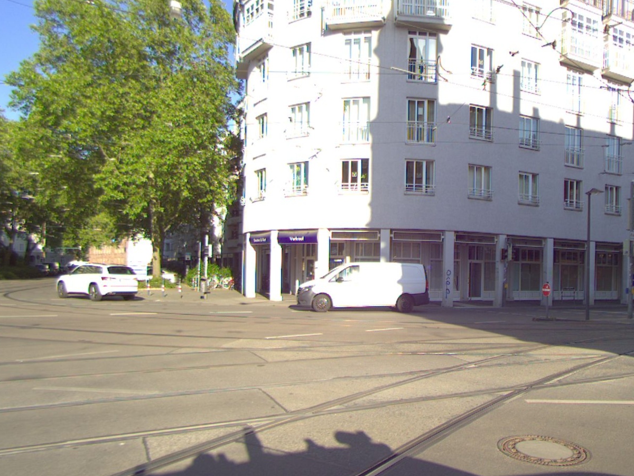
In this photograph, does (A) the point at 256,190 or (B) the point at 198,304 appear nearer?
(B) the point at 198,304

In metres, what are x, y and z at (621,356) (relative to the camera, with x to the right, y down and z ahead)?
(4.49, 1.67, 7.12)

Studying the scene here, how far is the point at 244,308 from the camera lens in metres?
11.7

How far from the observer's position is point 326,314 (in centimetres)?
1121

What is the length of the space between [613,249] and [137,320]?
32.7m

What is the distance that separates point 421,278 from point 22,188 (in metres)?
60.0

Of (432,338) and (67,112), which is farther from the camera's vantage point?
(67,112)

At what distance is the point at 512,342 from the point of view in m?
7.89

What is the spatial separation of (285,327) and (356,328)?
47.9 inches

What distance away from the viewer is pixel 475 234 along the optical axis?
2806 centimetres

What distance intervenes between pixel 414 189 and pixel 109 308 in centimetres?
1625

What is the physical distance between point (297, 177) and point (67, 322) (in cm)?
1840

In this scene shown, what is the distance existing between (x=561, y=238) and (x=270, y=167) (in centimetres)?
1585

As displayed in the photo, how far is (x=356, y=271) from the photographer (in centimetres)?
1952

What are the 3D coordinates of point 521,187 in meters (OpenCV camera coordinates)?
(10.38, -2.48, 25.42)

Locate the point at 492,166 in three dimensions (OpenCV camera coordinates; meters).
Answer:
(8.56, -3.39, 24.76)

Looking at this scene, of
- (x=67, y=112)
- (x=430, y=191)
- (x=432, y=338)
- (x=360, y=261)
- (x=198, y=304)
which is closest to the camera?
(x=432, y=338)

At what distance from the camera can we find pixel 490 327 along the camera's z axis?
10017 millimetres

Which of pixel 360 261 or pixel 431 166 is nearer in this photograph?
pixel 360 261

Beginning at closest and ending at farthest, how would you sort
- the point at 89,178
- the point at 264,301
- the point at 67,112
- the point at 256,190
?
the point at 264,301 → the point at 256,190 → the point at 67,112 → the point at 89,178

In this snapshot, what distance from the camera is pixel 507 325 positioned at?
10.7 m

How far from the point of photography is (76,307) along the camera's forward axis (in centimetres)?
1067

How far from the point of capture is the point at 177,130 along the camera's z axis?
32978 millimetres
